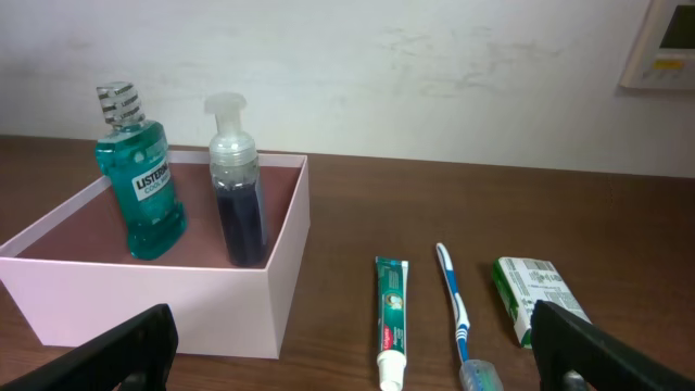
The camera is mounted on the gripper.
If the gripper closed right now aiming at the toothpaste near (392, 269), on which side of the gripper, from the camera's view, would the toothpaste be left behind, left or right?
Right
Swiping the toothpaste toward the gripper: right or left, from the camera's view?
Left
